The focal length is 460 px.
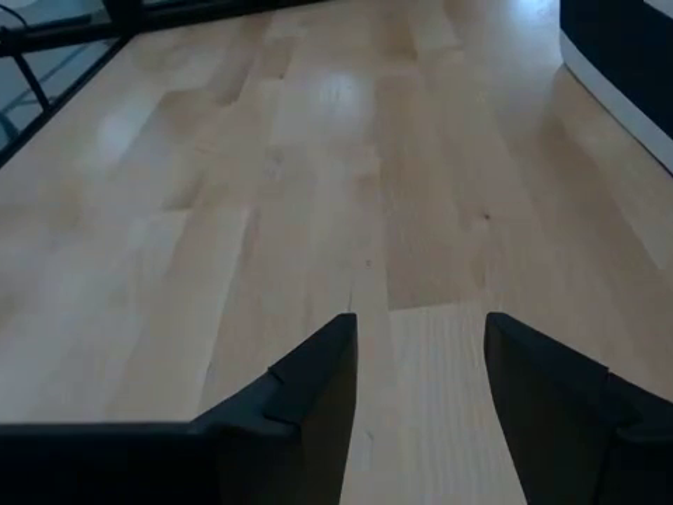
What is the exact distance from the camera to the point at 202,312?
9.88 inches

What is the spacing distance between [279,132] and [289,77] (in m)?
0.107

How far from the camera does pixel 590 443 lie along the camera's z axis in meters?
0.058

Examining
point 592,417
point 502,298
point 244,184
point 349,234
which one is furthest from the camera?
point 244,184

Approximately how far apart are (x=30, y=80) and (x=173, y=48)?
18.1 cm

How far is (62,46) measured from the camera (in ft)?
2.255

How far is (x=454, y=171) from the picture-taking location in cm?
29.4

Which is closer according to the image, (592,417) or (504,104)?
(592,417)

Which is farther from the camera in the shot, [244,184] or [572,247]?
[244,184]

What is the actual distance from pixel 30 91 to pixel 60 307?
41.8cm

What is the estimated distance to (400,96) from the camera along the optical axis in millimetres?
383

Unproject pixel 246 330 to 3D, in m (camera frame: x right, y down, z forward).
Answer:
(-0.045, 0.039, 0.236)

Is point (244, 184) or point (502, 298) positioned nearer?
point (502, 298)

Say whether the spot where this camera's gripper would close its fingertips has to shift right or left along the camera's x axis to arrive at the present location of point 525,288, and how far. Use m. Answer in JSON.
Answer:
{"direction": "right", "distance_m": 0.073}

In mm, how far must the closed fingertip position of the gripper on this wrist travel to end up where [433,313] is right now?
115

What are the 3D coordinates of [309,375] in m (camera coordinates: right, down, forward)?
(-0.004, 0.020, 0.074)

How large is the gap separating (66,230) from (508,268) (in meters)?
0.296

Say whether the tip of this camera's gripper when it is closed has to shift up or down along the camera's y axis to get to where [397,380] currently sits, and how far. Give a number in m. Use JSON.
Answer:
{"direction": "down", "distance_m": 0.037}

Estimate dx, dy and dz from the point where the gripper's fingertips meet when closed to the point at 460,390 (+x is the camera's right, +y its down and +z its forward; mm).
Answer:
(32, 39, 80)

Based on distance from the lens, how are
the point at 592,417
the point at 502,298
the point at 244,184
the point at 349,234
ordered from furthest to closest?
1. the point at 244,184
2. the point at 349,234
3. the point at 502,298
4. the point at 592,417

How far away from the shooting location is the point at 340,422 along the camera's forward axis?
3.31 inches

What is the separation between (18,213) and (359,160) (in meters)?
0.261

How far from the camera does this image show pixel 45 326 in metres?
0.269

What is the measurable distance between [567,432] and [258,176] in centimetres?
29.8

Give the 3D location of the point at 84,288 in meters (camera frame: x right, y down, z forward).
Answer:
(-0.149, 0.021, 0.285)

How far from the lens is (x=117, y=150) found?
410 millimetres

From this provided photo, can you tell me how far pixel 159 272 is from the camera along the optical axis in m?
0.281
